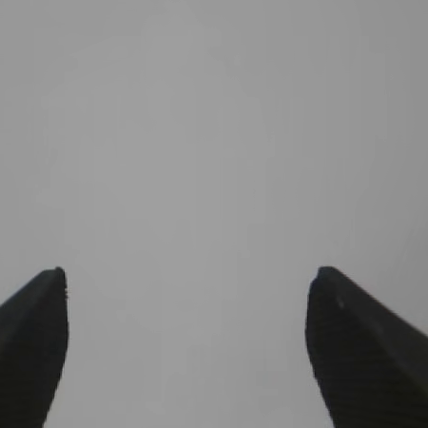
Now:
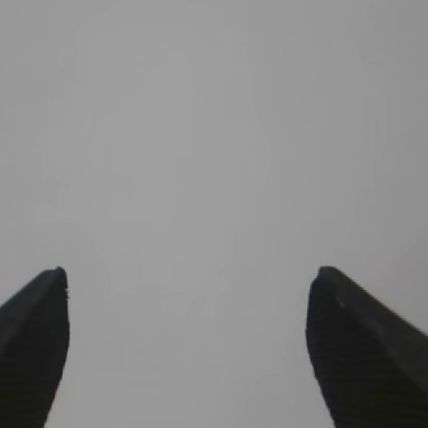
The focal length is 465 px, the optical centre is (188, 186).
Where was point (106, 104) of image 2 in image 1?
[103, 57]
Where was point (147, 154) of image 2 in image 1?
[147, 113]
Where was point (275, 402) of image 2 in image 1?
[275, 376]
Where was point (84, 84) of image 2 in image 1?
[80, 34]
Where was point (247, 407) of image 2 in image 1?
[246, 381]
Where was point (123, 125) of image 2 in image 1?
[121, 80]
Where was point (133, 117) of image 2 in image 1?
[133, 72]
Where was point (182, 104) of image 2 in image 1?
[185, 58]
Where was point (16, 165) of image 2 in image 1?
[7, 122]
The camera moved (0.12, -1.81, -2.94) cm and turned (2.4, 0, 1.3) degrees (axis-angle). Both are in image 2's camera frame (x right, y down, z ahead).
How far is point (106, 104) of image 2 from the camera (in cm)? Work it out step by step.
Same point in image 1: (103, 57)
Lens distortion: small
With the camera's turn undone = (103, 57) rotated by (-2.4, 0, -1.3) degrees = (101, 80)
Disparity in y = 80 − 104 = -24 px
Pixels from centre = 80 − 186 = -106 px
Depth = (focal length × move down − pixels from centre × move ahead) ÷ disparity = (465 × (-1.81) − (-106) × (-2.94)) ÷ (-24) = (-841.65 − 311.64) ÷ (-24) = -1153.29 ÷ (-24) = 48.1 cm
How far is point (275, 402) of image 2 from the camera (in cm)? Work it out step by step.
Same point in image 1: (275, 376)
Lens distortion: small
With the camera's turn undone = (275, 376) rotated by (-2.4, 0, -1.3) degrees = (281, 397)
Disparity in x = 281 − 275 = 6 px, too small to triangulate
Depth ≈ 50.1 cm
